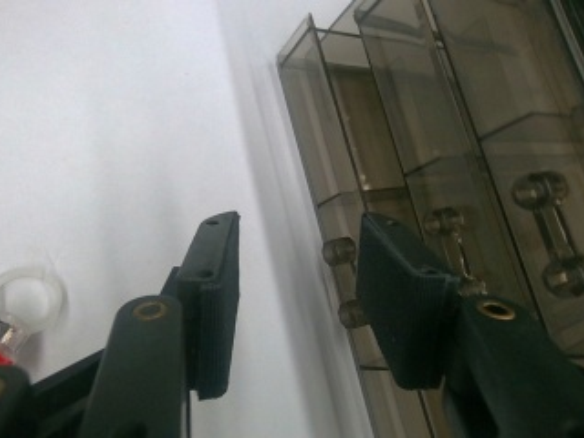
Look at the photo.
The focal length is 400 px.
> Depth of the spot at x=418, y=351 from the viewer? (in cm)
7.4
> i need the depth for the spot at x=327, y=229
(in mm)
185
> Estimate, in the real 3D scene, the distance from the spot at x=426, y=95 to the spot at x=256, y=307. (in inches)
4.1
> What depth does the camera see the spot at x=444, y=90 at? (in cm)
14.8
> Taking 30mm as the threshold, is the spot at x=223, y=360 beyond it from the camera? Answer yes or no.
yes
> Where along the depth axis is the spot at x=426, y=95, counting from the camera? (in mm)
154
